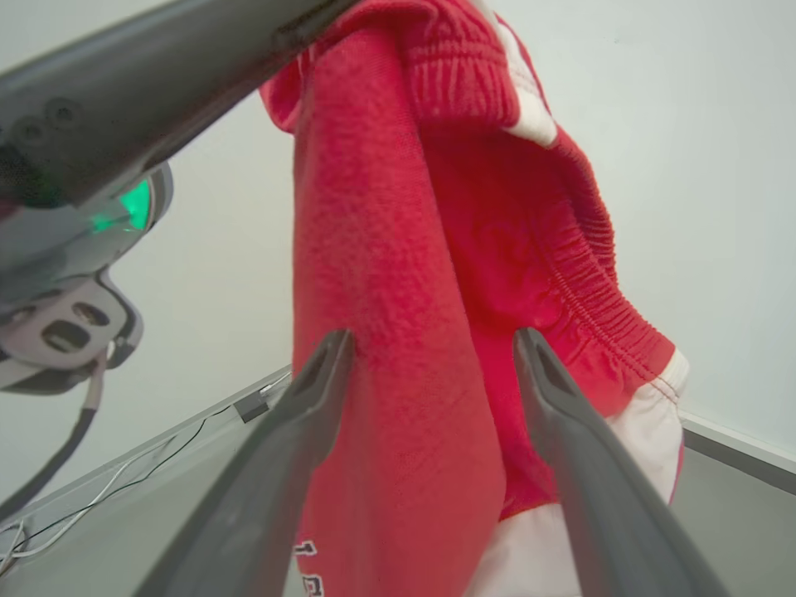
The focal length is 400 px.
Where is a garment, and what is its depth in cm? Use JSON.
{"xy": [383, 106], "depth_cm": 9.2}
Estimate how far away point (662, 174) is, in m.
0.51
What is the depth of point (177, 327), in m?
0.62
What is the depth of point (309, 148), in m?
0.10
